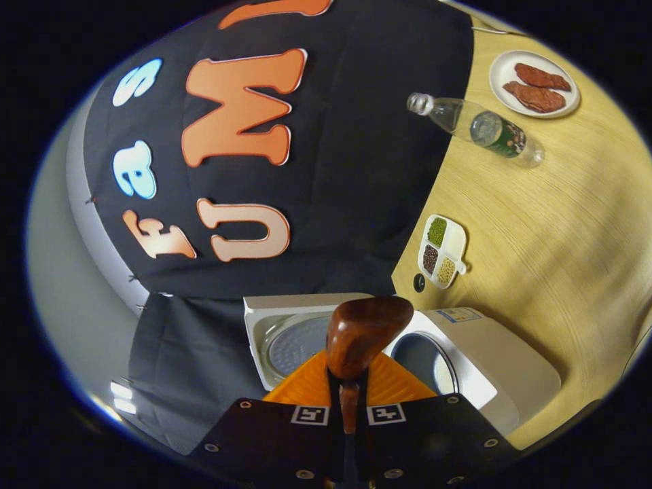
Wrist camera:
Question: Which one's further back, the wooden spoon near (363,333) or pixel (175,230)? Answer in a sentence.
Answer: Of the two, the wooden spoon near (363,333) and pixel (175,230), the farther is pixel (175,230).

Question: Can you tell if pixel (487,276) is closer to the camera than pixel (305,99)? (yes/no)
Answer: Yes.

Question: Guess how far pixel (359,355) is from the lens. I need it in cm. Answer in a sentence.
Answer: Relative to the camera, pixel (359,355) sits at a depth of 8.4 centimetres.

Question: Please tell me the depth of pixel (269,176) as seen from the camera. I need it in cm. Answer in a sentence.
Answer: Pixel (269,176) sits 54.1 centimetres from the camera.

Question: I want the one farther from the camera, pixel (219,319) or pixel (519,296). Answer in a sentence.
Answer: Seen from the camera, of pixel (219,319) and pixel (519,296) the further one is pixel (219,319).

